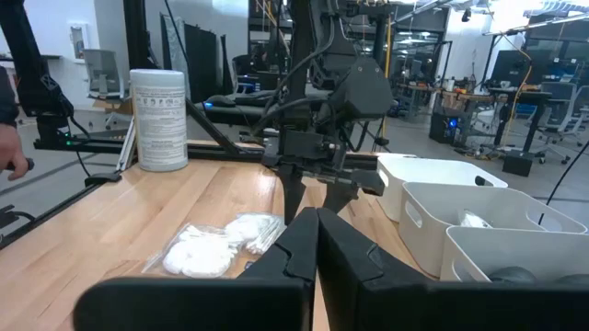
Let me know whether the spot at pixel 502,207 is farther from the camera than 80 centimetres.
No
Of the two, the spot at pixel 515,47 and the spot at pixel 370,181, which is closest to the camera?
The spot at pixel 370,181
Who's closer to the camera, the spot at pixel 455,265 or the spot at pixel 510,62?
The spot at pixel 455,265
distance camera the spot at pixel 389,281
5.7 centimetres
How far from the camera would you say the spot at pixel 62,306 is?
28.5 centimetres
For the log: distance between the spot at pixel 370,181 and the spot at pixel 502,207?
23.4 centimetres
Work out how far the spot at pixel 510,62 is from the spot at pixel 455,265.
462.8 centimetres
